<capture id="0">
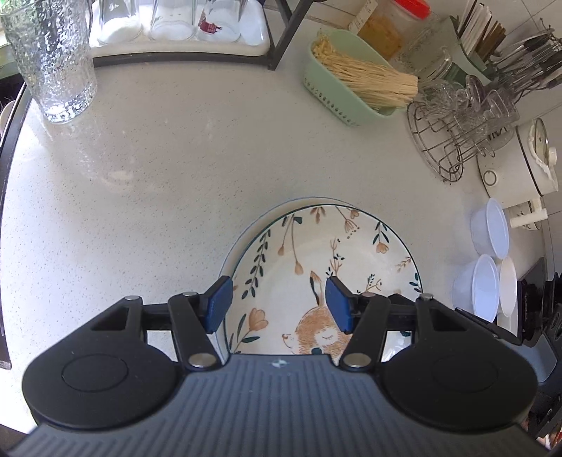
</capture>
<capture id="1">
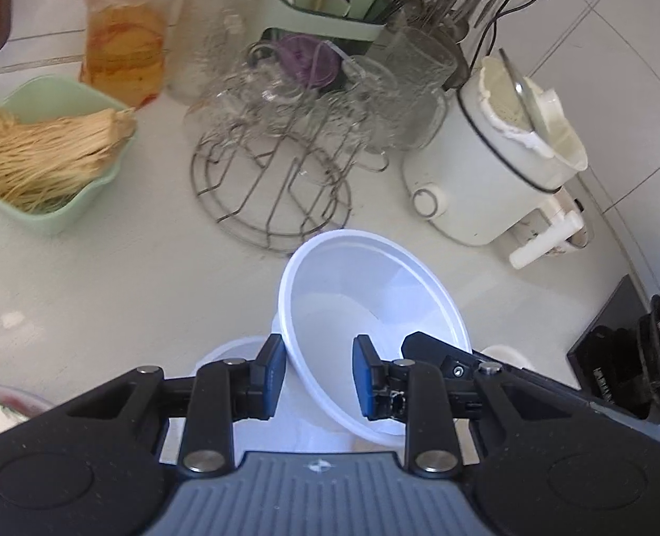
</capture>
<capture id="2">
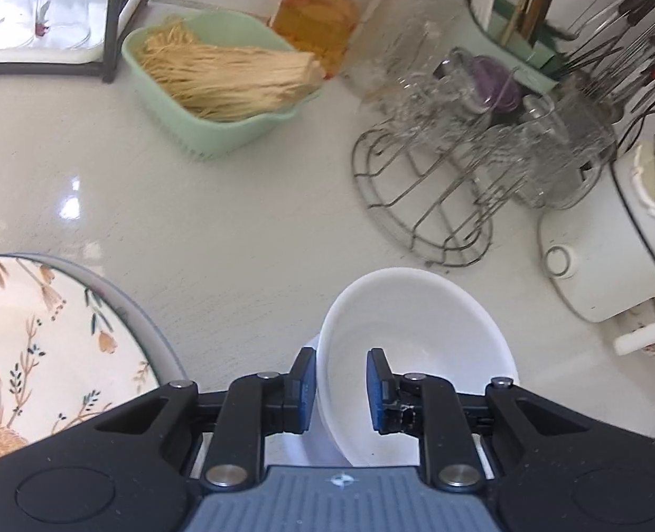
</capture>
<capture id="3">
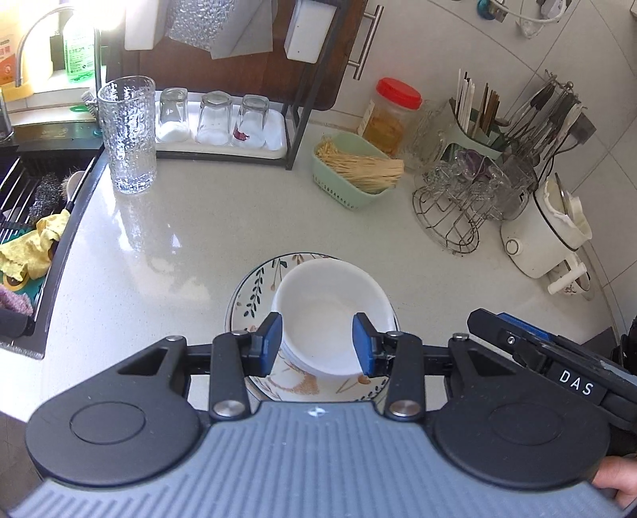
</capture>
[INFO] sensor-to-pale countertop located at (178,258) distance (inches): 13.5
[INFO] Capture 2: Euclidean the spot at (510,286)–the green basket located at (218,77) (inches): 13.1
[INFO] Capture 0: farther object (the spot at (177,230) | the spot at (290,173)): spot at (290,173)
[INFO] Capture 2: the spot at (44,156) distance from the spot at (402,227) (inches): 12.0
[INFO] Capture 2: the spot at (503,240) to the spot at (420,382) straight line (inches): 13.8
